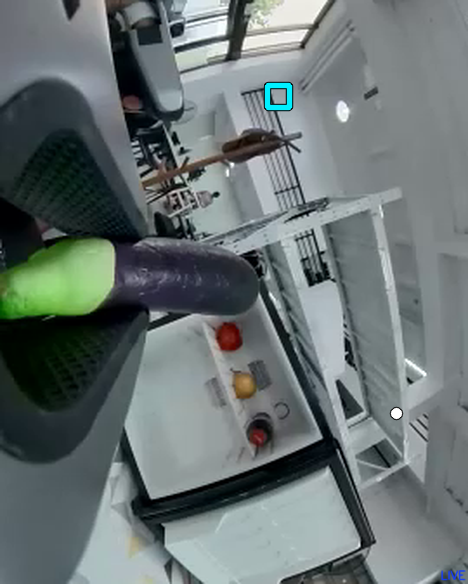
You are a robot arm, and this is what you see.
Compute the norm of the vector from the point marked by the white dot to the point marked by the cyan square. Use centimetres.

691.6 cm

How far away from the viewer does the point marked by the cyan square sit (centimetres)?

542.9 cm

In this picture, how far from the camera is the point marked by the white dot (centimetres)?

146.2 cm

